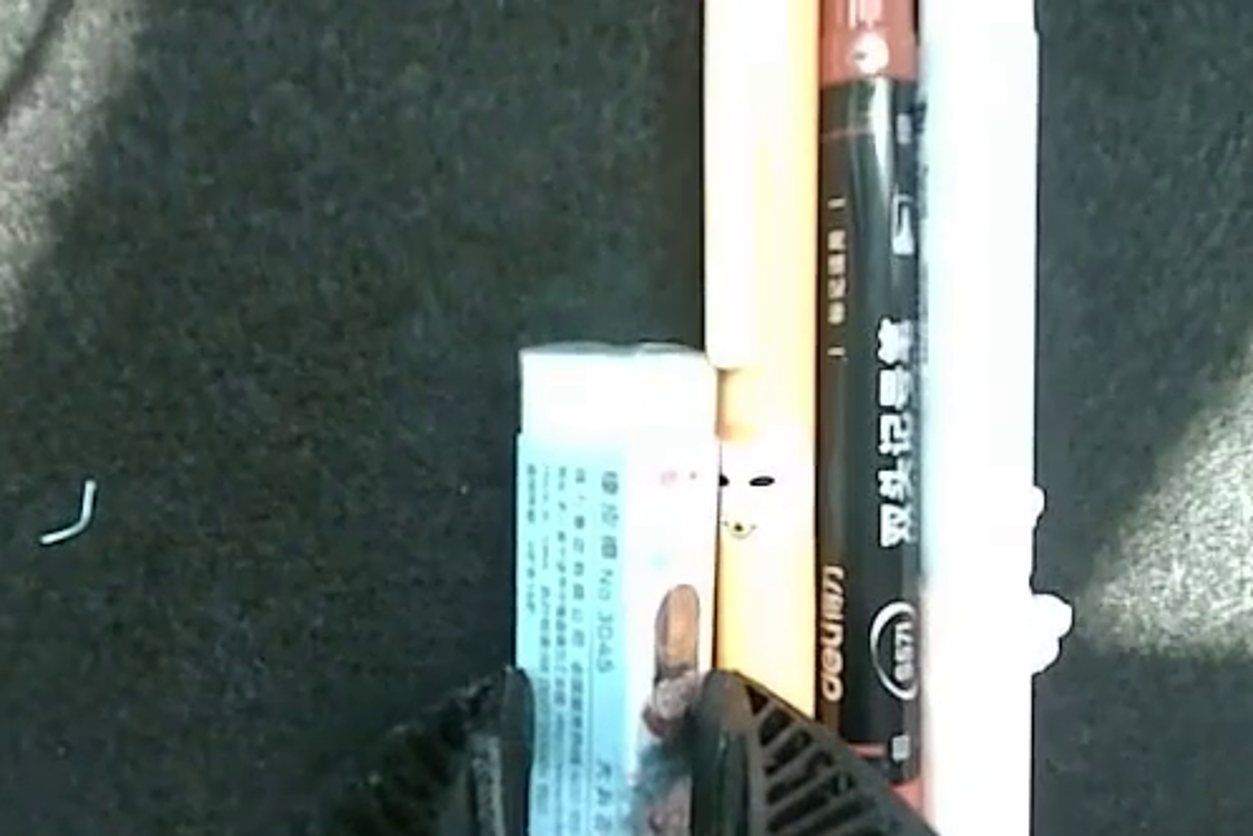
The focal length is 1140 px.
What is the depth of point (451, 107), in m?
0.142
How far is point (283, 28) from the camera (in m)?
0.141
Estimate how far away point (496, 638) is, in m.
0.150
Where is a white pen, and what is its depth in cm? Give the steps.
Pixel: (980, 36)
Edge pixels: (923, 438), (1032, 437)
Size in pixels = √((1032 − 923)² + (438 − 437)²) = 109 px
Real size ≈ 1.3 cm
Depth = focal length × real size ÷ size in pixels = 1140 × 1.3 ÷ 109 = 13.6 cm
